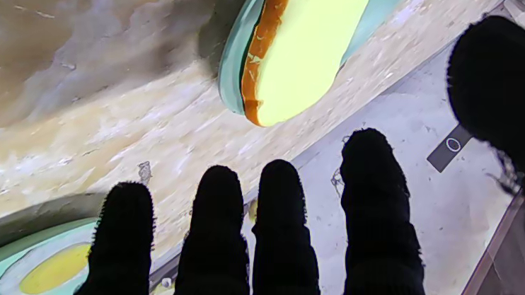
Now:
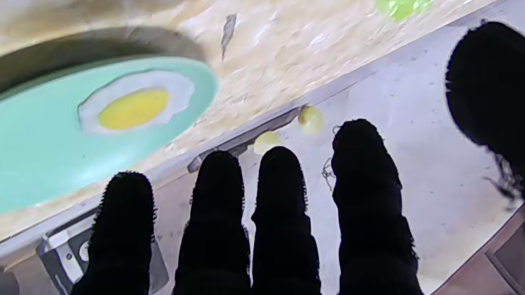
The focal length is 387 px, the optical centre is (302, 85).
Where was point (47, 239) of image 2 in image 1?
out of view
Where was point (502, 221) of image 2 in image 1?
[463, 282]
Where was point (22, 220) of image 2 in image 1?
out of view
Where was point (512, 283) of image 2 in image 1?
out of view
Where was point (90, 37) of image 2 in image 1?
out of view
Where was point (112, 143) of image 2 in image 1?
out of view
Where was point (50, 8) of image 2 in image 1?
out of view
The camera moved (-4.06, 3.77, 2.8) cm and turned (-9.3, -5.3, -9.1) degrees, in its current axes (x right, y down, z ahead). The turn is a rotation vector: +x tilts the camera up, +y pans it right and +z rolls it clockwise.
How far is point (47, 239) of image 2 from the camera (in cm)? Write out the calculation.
In image 1: out of view, so can't triangulate
Estimated depth ≈ 39.5 cm
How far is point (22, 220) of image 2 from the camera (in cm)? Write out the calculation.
In image 1: out of view, so can't triangulate
Estimated depth ≈ 35.8 cm
